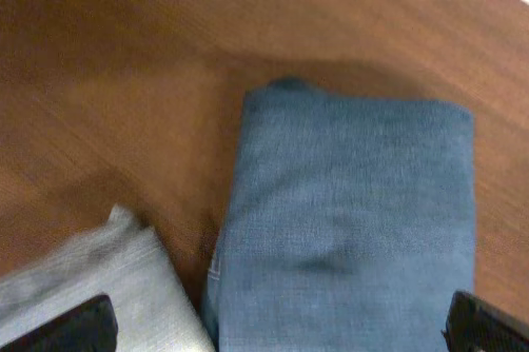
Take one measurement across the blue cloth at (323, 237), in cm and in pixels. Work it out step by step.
True size ≈ 17.8 cm
Edges: (225, 223), (473, 260)
Size in the image = √((473 - 225)² + (260 - 223)²) = 251 px
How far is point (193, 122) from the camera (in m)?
0.286
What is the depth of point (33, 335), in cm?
7.0
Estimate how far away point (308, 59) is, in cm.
31.8
